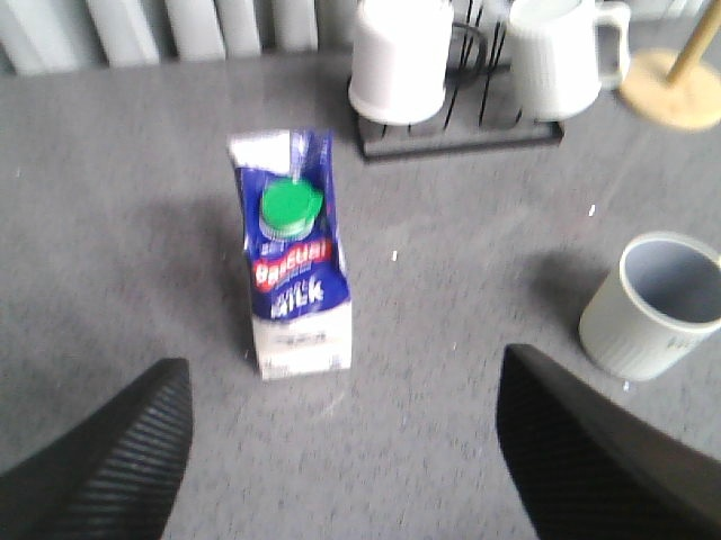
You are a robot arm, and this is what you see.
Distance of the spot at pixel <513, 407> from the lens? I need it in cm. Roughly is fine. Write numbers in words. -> Ten centimetres.
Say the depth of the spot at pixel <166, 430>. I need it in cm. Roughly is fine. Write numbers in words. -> Ten centimetres.
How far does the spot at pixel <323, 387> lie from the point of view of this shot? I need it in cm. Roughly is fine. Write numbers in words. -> Forty-five centimetres.
